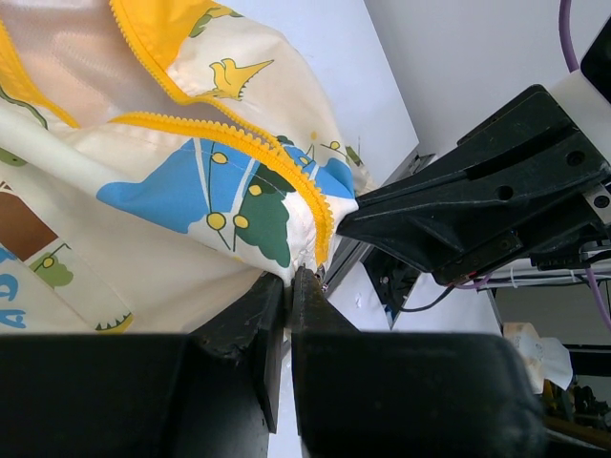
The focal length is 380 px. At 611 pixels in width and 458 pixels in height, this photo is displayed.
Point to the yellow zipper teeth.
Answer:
(237, 133)

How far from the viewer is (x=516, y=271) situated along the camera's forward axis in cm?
76.1

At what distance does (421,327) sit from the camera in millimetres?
604

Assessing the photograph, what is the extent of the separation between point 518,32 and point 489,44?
0.146ft

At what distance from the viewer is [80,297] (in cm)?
21.5

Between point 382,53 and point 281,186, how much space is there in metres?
0.621

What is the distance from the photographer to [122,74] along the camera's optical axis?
280 millimetres

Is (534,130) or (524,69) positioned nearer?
(534,130)

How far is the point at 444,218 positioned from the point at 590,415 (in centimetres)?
479.2

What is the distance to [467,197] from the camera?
0.578 feet

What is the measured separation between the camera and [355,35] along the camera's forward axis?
604 mm

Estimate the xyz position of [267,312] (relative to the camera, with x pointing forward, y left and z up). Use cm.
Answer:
(9.5, 1.0, -2.0)

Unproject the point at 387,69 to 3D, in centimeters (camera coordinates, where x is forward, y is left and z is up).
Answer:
(67.8, -14.8, 29.7)

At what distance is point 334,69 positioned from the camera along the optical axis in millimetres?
538

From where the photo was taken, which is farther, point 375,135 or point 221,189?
point 375,135

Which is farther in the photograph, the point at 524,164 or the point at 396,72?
the point at 396,72

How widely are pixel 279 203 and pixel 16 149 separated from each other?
125 mm

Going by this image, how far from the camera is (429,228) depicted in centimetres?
19.1
